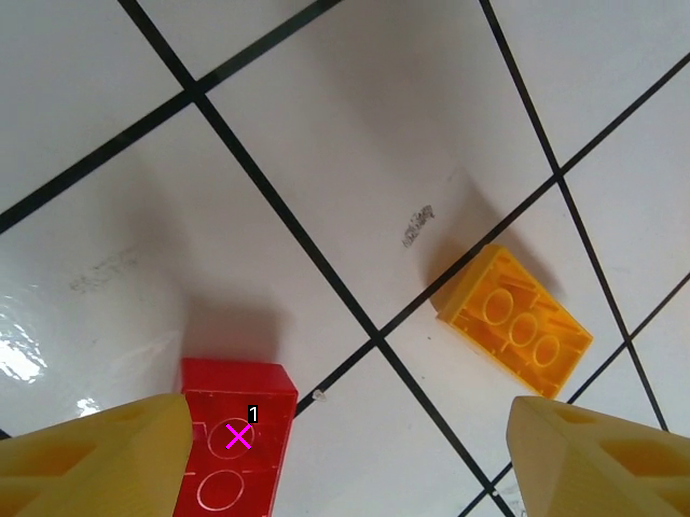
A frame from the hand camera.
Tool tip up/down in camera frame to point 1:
down
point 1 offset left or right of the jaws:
0.030 meters left
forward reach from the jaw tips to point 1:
0.015 meters
